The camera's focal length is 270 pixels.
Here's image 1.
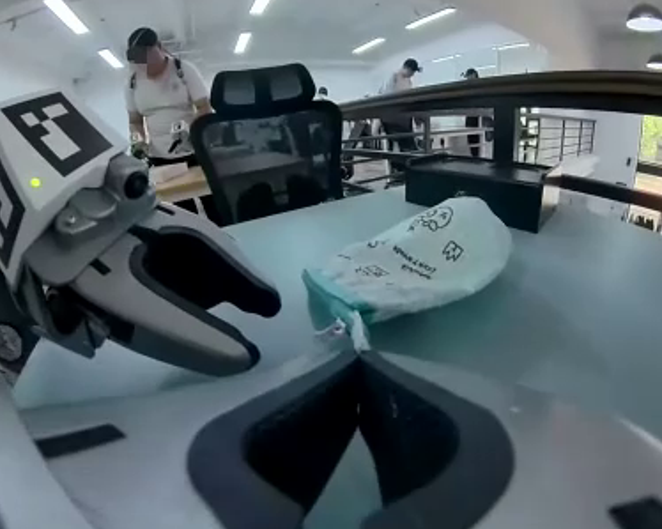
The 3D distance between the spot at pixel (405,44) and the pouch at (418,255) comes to 5874 mm.
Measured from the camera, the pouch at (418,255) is 220 mm away.
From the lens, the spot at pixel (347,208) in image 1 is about 522 mm away.
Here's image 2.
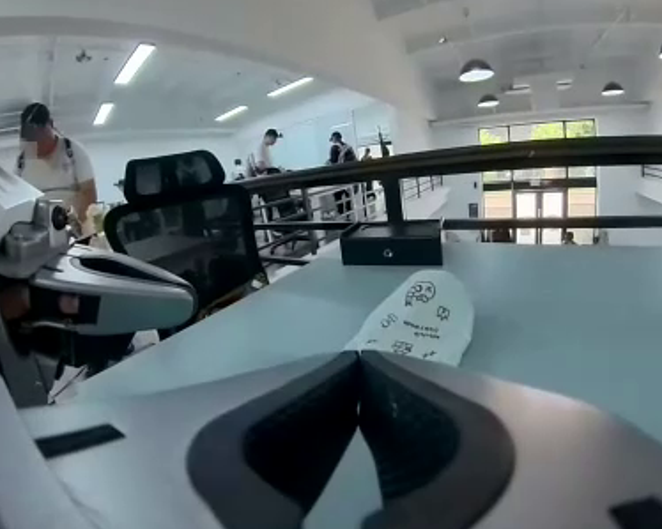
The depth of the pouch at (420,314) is 350 mm.
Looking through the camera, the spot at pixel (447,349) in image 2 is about 305 mm away.
